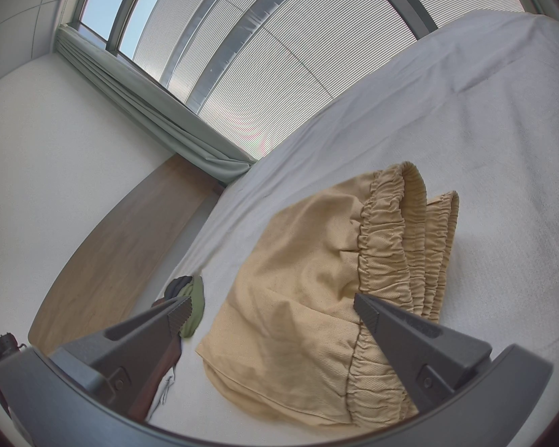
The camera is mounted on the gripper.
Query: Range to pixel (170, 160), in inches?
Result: Pixel (170, 160) sits about 41.7 in away.
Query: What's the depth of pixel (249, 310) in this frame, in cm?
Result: Close to 14.2 cm.
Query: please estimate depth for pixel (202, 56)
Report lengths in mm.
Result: 711 mm from the camera.
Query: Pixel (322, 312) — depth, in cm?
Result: About 9.6 cm from the camera.
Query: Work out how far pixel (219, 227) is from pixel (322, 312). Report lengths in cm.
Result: Close to 61.7 cm.
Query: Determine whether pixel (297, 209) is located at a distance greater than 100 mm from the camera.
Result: Yes.
